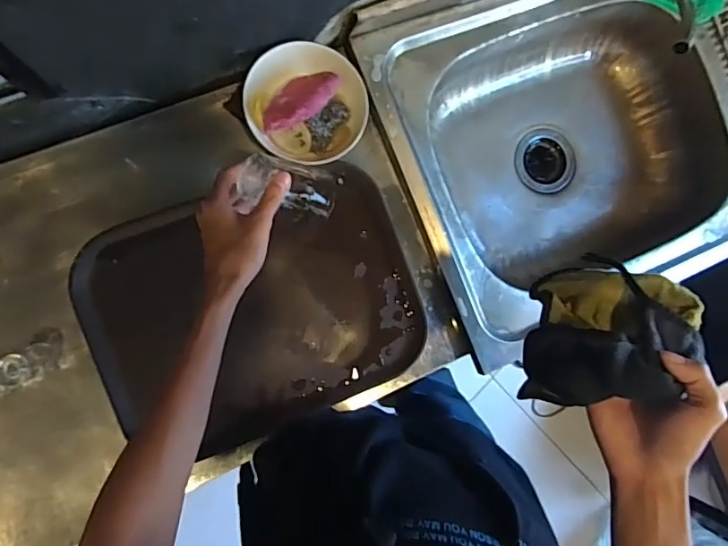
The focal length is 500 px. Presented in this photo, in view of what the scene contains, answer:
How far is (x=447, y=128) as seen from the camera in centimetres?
82.5

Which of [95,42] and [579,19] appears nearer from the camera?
[95,42]

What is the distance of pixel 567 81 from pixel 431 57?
1.012 ft

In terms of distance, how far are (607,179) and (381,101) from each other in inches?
17.95

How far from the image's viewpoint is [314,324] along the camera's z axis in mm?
673

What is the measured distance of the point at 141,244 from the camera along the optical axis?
655mm

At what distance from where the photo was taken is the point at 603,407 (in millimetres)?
416

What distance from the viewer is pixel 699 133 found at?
2.685 ft

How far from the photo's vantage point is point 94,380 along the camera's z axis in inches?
25.08

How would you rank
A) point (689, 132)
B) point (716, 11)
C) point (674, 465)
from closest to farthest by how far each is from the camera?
point (674, 465) → point (716, 11) → point (689, 132)

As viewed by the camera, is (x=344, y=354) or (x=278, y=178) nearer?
(x=278, y=178)

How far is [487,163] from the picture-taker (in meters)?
0.85

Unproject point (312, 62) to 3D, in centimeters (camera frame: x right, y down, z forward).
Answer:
(-6.4, -26.5, 63.4)

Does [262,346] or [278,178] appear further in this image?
[262,346]

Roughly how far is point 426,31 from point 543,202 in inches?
13.81

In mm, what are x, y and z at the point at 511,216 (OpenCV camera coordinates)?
(252, -97, 853)

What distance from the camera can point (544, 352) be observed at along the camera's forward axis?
43.8 centimetres

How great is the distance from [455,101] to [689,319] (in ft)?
1.75

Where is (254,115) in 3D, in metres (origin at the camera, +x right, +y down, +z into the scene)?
(-0.133, -0.192, 0.618)

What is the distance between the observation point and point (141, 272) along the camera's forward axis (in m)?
0.66

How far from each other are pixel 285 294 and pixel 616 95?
2.206 ft

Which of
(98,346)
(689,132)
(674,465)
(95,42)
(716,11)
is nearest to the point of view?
(674,465)

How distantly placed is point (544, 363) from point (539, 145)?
53.0 centimetres
